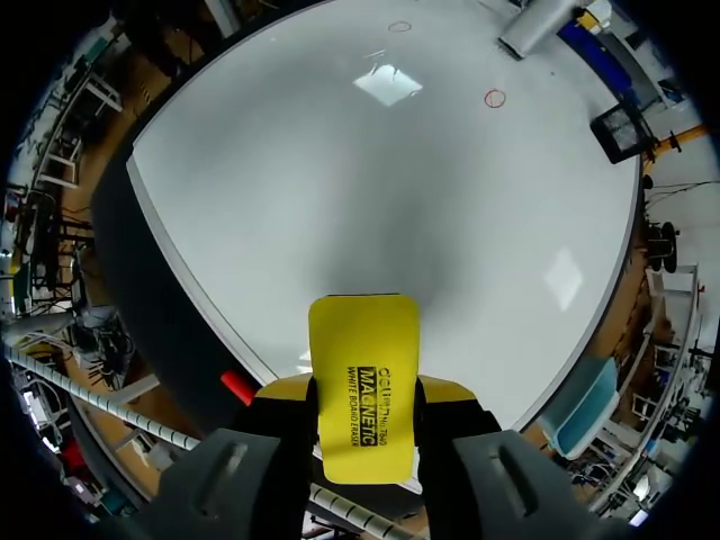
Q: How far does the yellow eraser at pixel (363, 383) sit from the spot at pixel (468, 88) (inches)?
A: Roughly 10.9in in a straight line.
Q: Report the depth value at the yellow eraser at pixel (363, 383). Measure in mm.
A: 94mm from the camera.
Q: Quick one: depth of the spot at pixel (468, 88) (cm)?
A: 17.4cm, roughly.
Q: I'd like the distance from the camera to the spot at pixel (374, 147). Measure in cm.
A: About 17.2cm.
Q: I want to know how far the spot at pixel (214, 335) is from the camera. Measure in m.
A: The depth is 0.170m.
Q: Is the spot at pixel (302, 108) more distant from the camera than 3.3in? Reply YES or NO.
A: YES
